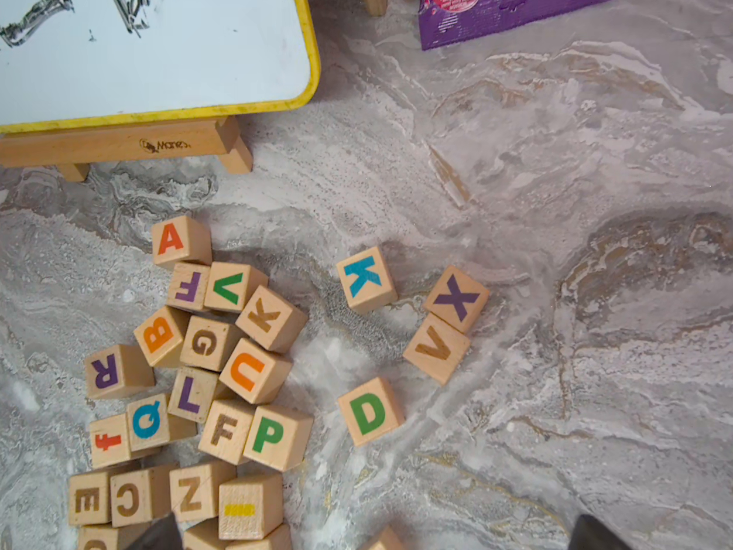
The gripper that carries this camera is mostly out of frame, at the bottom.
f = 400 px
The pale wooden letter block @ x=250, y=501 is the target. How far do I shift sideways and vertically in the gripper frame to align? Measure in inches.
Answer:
The gripper should go 2.9 inches left and 4.4 inches down.
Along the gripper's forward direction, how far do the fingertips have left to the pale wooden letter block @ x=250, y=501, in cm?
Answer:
Approx. 10.3 centimeters.
